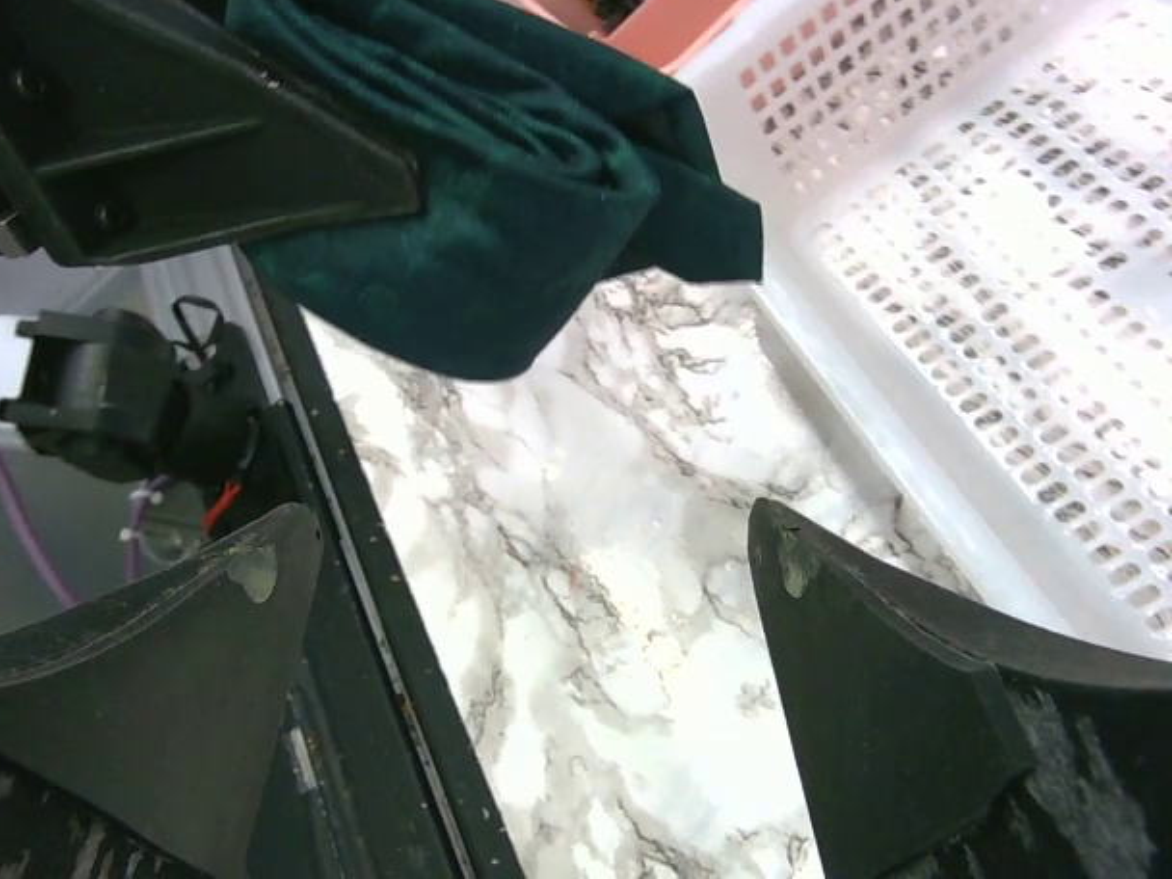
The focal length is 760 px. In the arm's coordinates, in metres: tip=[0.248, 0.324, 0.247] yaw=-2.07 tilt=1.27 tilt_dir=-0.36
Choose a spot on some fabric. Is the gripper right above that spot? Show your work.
Fabric: at (569, 170)
Spot straight below the gripper: (761, 627)
Error right in the image ≈ 0.013 m (measured in the arm's xy plane; from this camera angle, the point appears left of the landing spot)
Error up in the image ≈ 0.073 m
Image right, in the arm's axes = (cos(yaw), sin(yaw)) = (cos(-2.07), sin(-2.07)) = (-0.479, -0.878)
Image up, in the arm's axes = (-sin(yaw), cos(yaw)) = (0.878, -0.479)
Move = error right × image right + error up × image up = 0.013 × (-0.479, -0.878) + 0.073 × (0.878, -0.479) = (0.058, -0.046) m
Target = tip + move = (0.248, 0.324) + (0.058, -0.046) = (0.306, 0.278) m
Distance to move = √(0.058² + (-0.046)²) = 0.074 m
Lined up (within 0.02 m)? 0.074 ≥ 0.02, so no
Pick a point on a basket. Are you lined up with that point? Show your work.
Basket: at (943, 122)
Spot straight below the gripper: (761, 627)
Error right in the image ≈ 0.118 m
Error up in the image ≈ 0.234 m
Image right, in the arm's axes = (cos(yaw), sin(yaw)) = (cos(-2.07), sin(-2.07)) = (-0.479, -0.878)
Image up, in the arm's axes = (-sin(yaw), cos(yaw)) = (0.878, -0.479)
Move = error right × image right + error up × image up = 0.118 × (-0.479, -0.878) + 0.234 × (0.878, -0.479) = (0.149, -0.216) m
Target = tip + move = (0.248, 0.324) + (0.149, -0.216) = (0.397, 0.108) m
Distance to move = √(0.149² + (-0.216)²) = 0.262 m
Lined up (within 0.02 m)? 0.262 ≥ 0.02, so no
